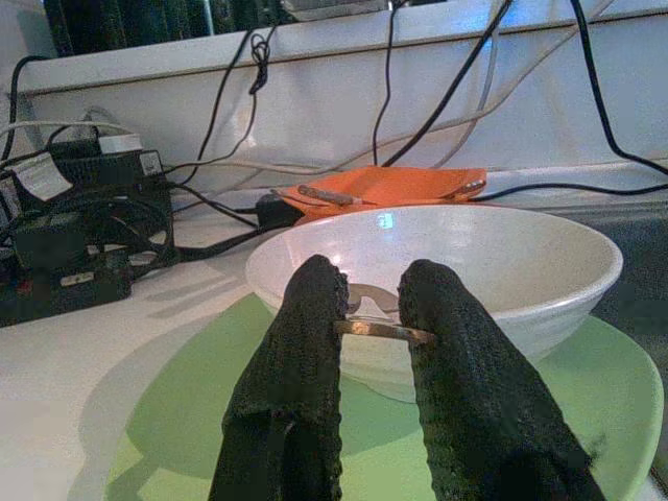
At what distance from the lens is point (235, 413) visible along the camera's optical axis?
0.205ft

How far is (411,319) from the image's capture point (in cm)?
8.9

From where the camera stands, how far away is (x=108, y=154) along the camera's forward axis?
53.2 centimetres

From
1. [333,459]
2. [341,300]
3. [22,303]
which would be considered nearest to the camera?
[333,459]

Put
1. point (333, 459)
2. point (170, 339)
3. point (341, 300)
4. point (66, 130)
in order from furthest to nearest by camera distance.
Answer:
1. point (66, 130)
2. point (170, 339)
3. point (341, 300)
4. point (333, 459)

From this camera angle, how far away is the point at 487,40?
484 millimetres

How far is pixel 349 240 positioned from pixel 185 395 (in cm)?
13.0

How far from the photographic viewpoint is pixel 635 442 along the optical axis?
0.474 ft

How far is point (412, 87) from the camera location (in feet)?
1.717

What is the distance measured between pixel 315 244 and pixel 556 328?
0.151 metres

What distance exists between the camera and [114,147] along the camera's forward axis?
0.534 metres

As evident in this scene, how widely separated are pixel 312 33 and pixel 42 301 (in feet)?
1.342

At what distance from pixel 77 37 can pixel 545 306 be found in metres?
0.751

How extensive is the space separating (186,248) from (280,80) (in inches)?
10.00

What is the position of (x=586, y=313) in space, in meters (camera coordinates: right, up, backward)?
(0.088, -0.022, -0.149)

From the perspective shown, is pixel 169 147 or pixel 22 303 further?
pixel 169 147

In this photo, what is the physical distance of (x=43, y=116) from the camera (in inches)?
24.88

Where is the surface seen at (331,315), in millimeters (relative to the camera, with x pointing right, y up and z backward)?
(-1, -12, -80)

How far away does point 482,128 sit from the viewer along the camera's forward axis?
533 mm

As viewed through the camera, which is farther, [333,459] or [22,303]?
[22,303]

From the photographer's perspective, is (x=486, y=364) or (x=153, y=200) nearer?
(x=486, y=364)

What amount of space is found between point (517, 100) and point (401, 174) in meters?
0.177

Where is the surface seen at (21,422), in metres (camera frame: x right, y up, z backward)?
(-0.175, -0.095, -0.234)
